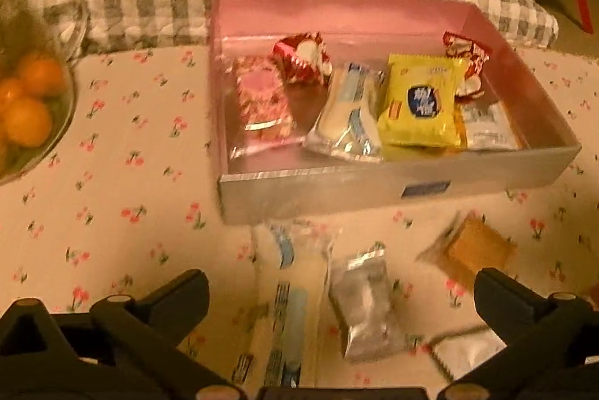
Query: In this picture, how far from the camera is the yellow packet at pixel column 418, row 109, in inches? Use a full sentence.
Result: From the lens, the yellow packet at pixel column 418, row 109 is about 11.5 in away.
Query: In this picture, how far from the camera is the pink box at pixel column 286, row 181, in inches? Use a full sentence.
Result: From the lens, the pink box at pixel column 286, row 181 is about 8.9 in away.
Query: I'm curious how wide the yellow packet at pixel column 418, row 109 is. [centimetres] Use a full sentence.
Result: A grasp on the yellow packet at pixel column 418, row 109 requires a jaw opening of about 5.0 cm.
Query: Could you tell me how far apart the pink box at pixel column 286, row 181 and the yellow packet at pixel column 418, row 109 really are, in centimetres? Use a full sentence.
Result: In the real scene, the pink box at pixel column 286, row 181 and the yellow packet at pixel column 418, row 109 are separated by 11.7 cm, point to point.
